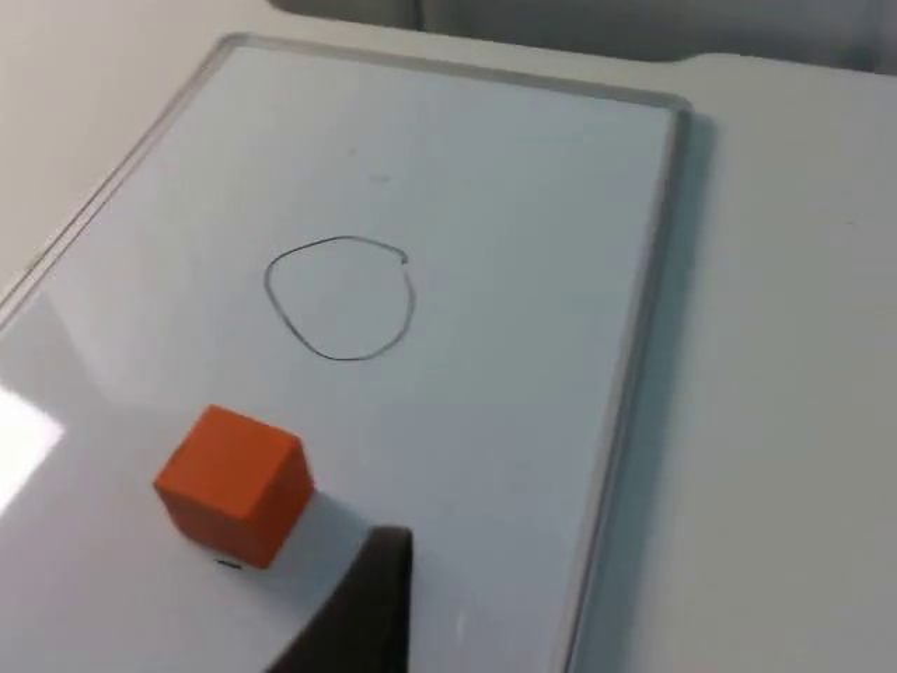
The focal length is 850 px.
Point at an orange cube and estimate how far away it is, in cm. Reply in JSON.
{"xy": [234, 484], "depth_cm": 38.6}
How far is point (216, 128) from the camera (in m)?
0.65
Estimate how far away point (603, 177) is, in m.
0.60
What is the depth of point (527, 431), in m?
0.47
